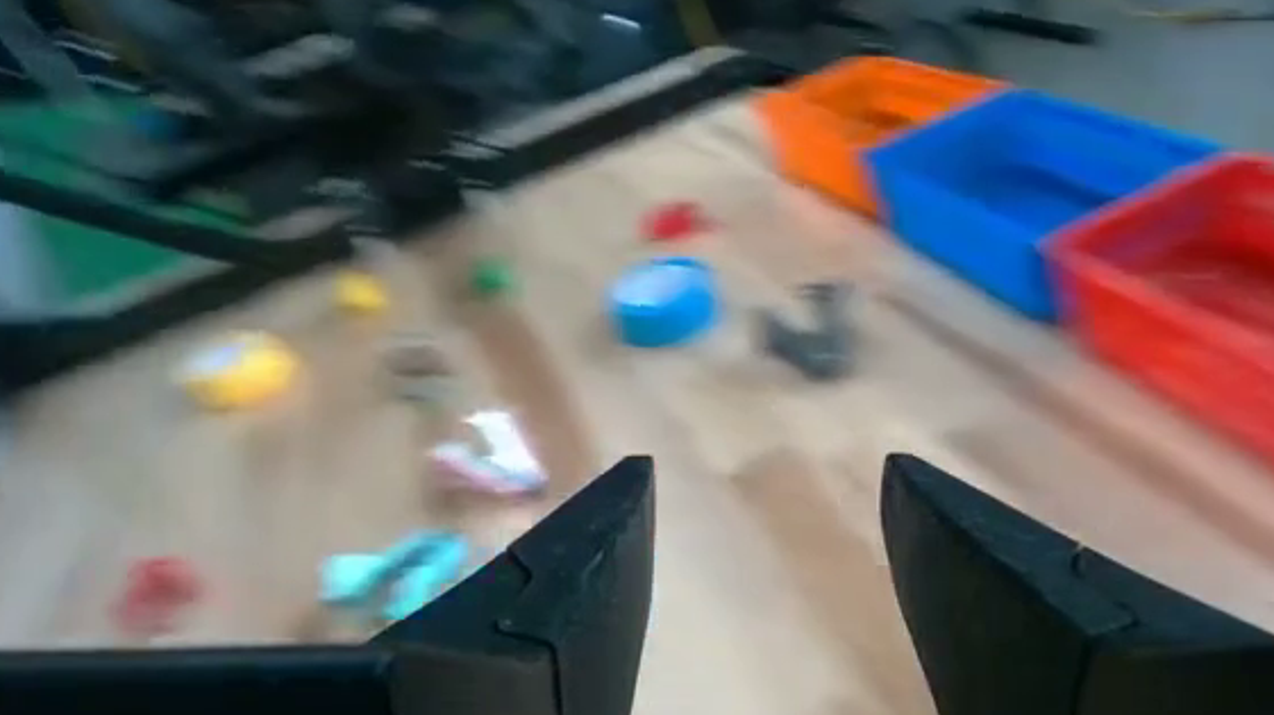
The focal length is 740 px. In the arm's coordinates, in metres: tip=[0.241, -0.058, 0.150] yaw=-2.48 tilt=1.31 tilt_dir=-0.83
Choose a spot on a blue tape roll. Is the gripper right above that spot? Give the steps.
Blue tape roll: at (661, 291)
Where the gripper would land: below the image
Gap right in the image ≈ -0.078 m
Gap up in the image ≈ 0.297 m
Image right, in the arm's axes = (cos(yaw), sin(yaw)) = (cos(-2.48), sin(-2.48)) = (-0.789, -0.614)
Image up, in the arm's axes = (-sin(yaw), cos(yaw)) = (0.614, -0.789)
Move = gap right · image right + gap up · image up = -0.078 · (-0.789, -0.614) + 0.297 · (0.614, -0.789) = (0.244, -0.186) m
Goal = tip + move = (0.241, -0.058) + (0.244, -0.186) = (0.485, -0.244) m
Distance to move = √(0.244² + (-0.186)²) = 0.307 m
Lined up (within 0.02 m)? 0.307 ≥ 0.02, so no
